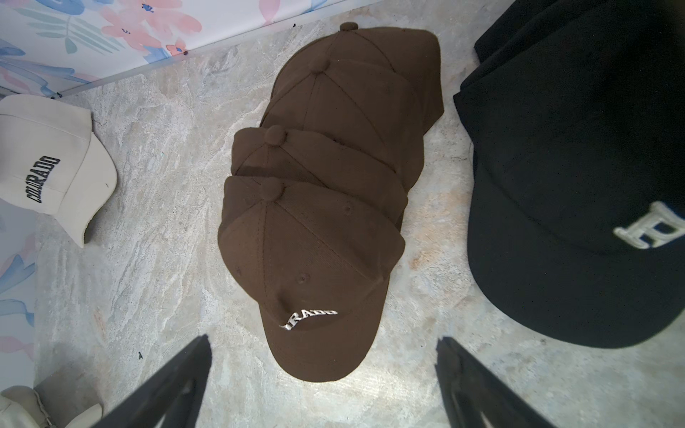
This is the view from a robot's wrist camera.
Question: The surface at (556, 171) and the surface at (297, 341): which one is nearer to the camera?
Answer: surface at (556, 171)

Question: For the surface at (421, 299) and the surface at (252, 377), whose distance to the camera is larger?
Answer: surface at (252, 377)

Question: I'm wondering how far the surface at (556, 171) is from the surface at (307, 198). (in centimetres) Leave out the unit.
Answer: 19.3

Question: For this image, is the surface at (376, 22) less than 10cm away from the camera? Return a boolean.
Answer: False

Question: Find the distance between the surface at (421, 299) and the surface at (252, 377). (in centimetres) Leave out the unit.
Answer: 24.3

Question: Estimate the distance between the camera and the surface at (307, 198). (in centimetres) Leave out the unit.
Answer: 16.2

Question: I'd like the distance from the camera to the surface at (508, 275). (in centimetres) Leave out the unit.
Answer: 22.2

